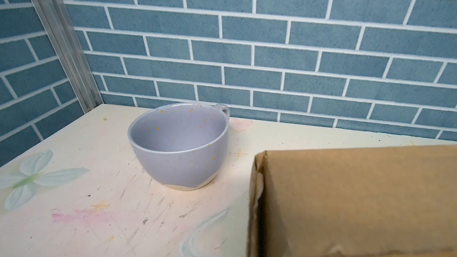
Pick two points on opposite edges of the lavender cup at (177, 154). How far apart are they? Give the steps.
Real size ≈ 12.2 cm
Edge pixels: (176, 189), (179, 103)
Size in pixels = √((179 − 176)² + (189 − 103)²) = 86 px
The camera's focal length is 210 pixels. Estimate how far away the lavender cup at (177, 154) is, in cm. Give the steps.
Distance = focal length × real size / size in pixels = 210 × 12.2 / 86 = 29.8 cm
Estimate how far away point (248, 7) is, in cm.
37.0
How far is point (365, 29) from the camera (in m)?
0.365
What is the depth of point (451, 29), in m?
0.352
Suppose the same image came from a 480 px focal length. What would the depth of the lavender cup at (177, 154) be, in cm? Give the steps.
Distance = focal length × real size / size in pixels = 480 × 12.2 / 86 = 68.1 cm
